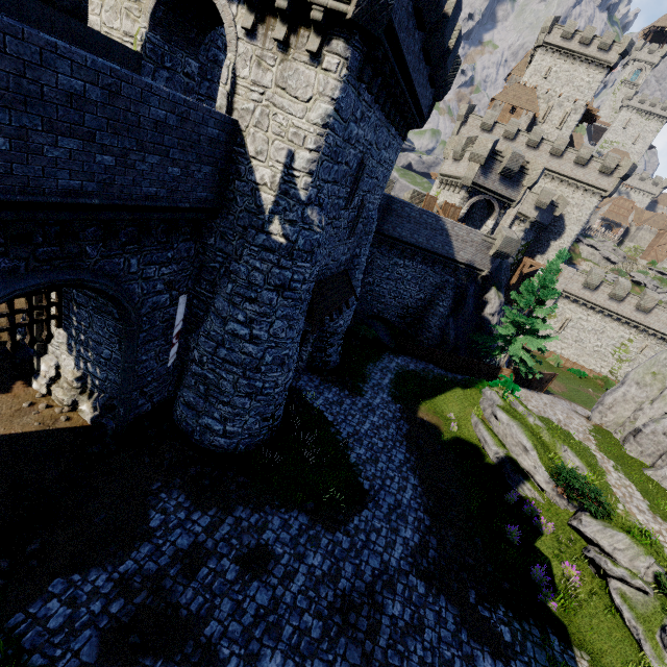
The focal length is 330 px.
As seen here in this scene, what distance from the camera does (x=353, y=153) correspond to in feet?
37.8

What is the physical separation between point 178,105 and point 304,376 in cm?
1403

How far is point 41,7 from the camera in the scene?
767cm

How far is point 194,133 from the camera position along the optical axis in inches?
339

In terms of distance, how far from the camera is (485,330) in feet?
95.7

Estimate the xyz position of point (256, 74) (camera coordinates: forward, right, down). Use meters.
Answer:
(9.29, -2.13, -7.21)

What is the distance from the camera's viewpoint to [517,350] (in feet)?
80.9

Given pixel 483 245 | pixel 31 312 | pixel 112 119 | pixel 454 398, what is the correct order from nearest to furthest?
pixel 112 119 < pixel 31 312 < pixel 454 398 < pixel 483 245

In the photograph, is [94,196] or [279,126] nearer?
[94,196]

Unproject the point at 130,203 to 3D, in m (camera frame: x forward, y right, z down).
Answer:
(7.82, -4.76, -3.04)

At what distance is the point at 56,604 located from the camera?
7805 millimetres

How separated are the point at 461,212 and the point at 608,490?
22879 mm

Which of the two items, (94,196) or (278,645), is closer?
(94,196)

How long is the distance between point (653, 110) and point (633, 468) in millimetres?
104638

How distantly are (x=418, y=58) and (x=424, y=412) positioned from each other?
56.6 feet

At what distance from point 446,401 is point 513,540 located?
344 inches

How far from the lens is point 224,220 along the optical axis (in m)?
11.0

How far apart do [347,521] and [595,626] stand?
9.25 m

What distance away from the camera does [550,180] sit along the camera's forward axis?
42344mm

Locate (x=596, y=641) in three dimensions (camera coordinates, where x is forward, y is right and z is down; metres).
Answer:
(11.26, 8.88, 10.40)

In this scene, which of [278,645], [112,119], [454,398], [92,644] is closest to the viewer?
[112,119]

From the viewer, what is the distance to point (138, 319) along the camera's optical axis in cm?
1024

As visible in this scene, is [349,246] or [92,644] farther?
[349,246]
